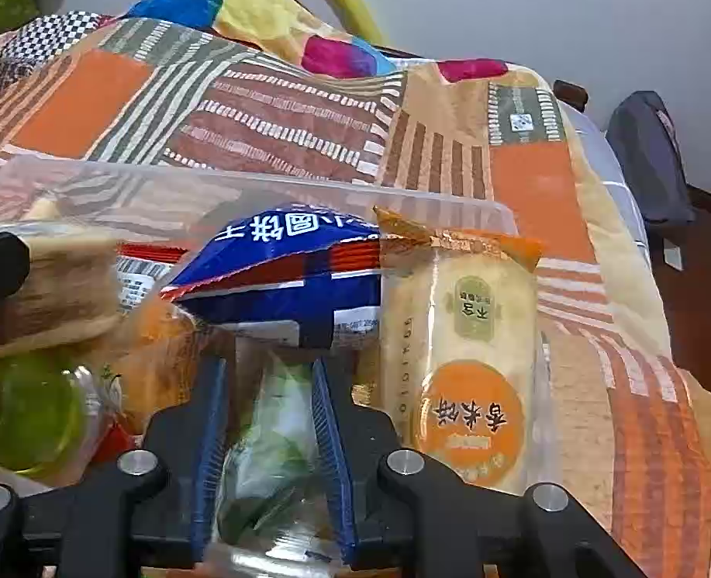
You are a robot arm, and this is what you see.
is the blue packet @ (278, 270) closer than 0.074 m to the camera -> no
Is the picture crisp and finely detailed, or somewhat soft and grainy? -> Somewhat soft and grainy
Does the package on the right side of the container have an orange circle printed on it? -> Yes, it does
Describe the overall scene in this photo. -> A clear plastic container full of packaged food sits on a bed with a patterned, mostly orange and brown cover. Two dark gripper jaws with blue inner faces reach in from the bottom of the view. A dark grey bag stands by the wall on the right.
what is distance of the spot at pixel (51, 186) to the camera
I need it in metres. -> about 0.198 m
